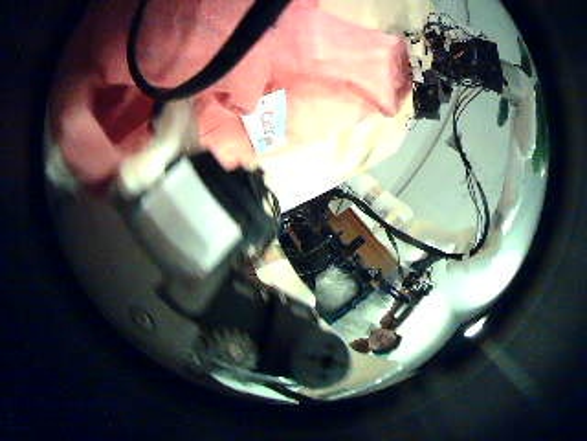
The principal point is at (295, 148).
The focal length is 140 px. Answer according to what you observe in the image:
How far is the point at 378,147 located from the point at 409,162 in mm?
873

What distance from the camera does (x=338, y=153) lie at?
354 mm

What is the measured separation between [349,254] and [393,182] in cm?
119.1

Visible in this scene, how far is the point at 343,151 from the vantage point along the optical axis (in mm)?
364

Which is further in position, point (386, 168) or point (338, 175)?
point (386, 168)

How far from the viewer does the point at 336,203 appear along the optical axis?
1390 millimetres

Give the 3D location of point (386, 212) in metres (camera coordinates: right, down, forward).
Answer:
(0.335, 0.234, 0.428)

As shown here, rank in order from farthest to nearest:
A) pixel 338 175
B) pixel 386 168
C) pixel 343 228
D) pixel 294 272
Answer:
1. pixel 343 228
2. pixel 386 168
3. pixel 338 175
4. pixel 294 272

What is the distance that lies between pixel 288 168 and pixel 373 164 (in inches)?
18.11

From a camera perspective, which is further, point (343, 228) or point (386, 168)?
point (343, 228)

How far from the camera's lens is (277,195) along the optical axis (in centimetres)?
32.6

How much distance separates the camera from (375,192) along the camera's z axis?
1.580ft

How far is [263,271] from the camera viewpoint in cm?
26.5

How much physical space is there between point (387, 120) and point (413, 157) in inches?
36.33

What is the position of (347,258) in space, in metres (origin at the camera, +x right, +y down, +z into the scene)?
(0.160, 0.337, 0.341)

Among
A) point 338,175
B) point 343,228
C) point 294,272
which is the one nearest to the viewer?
point 294,272

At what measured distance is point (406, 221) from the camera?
0.365 meters

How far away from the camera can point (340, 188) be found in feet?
1.994

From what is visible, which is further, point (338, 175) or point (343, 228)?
point (343, 228)

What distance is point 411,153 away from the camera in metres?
0.977

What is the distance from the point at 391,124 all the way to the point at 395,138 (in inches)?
6.53

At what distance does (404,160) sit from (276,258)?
1297 millimetres

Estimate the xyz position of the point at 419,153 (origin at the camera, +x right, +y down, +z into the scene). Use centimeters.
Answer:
(103.8, 3.8, 91.7)
